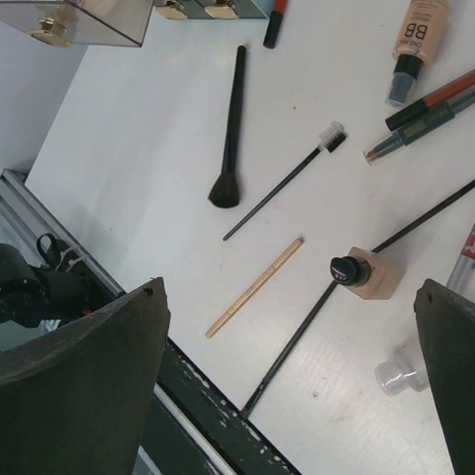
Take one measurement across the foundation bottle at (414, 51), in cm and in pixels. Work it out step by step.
Actual size ≈ 3.4 cm
Edge pixels: (396, 44), (433, 58)
Size in the image = sqrt((433 - 396)^2 + (58 - 44)^2) = 40 px
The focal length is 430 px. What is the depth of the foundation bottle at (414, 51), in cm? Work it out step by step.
Depth = focal length * actual size / size in the image = 430 * 3.4 / 40 = 36.5 cm
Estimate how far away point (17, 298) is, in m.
0.461
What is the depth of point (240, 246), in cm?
46.4
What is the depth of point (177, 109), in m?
0.538
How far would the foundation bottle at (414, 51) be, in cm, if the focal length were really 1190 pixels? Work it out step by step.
Depth = focal length * actual size / size in the image = 1190 * 3.4 / 40 = 101.2 cm
